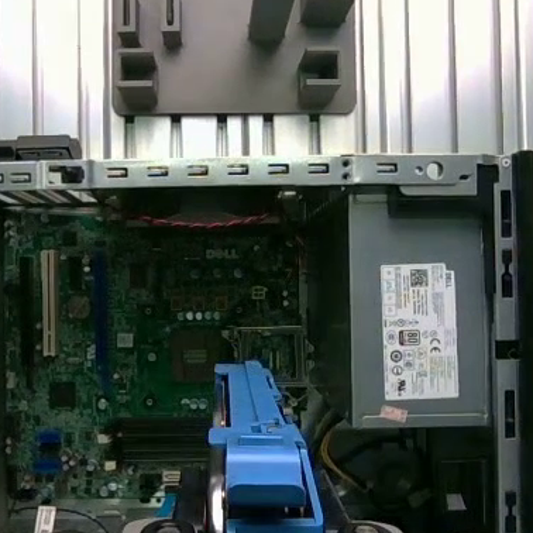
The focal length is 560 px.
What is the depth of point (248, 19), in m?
0.474
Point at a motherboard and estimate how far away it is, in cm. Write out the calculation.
Position in the image: (126, 312)
Edges: (6, 357), (308, 357)
Apparent size = 308 - 6 = 302 px
True size ≈ 24.6 cm
Distance from the camera = focal length × true size / apparent size = 560 × 24.6 / 302 = 45.6 cm
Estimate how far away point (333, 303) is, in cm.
36.6
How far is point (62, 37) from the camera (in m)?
0.481
